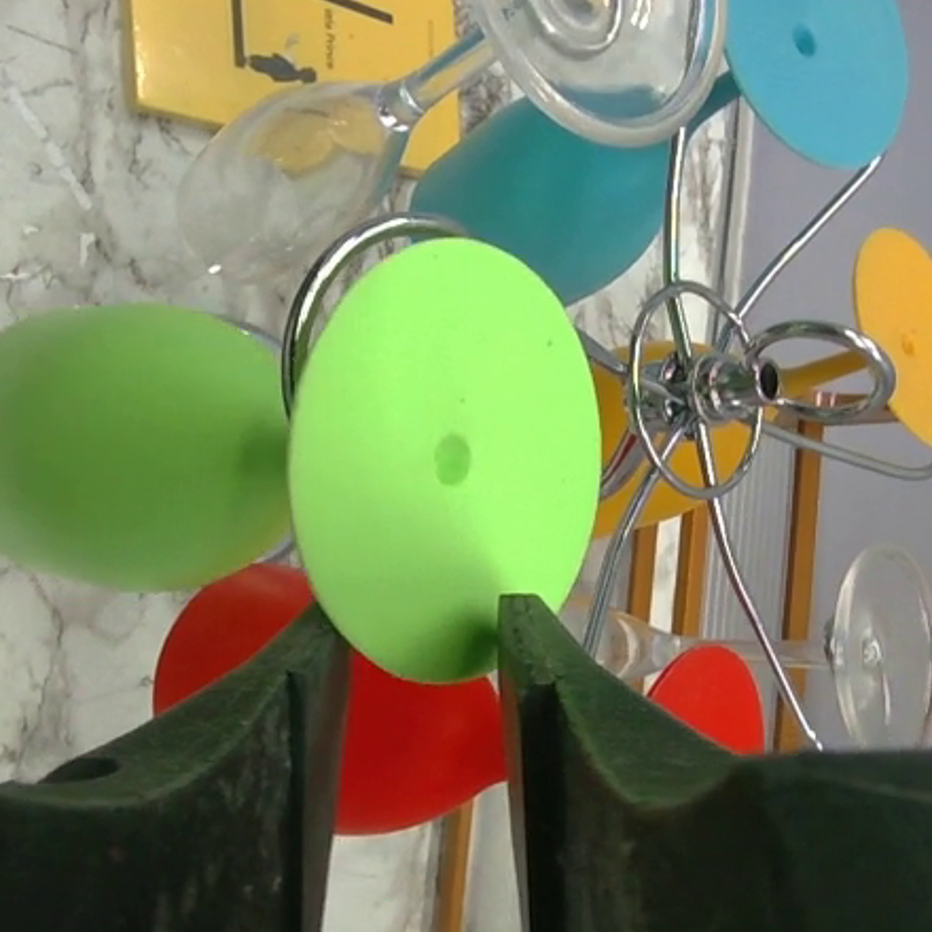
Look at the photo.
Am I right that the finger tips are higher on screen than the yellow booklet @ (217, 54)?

no

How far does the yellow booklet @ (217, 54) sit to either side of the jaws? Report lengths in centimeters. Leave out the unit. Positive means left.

12.1

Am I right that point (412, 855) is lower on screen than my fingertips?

yes

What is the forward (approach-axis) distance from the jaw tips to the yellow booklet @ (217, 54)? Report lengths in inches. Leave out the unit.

15.6

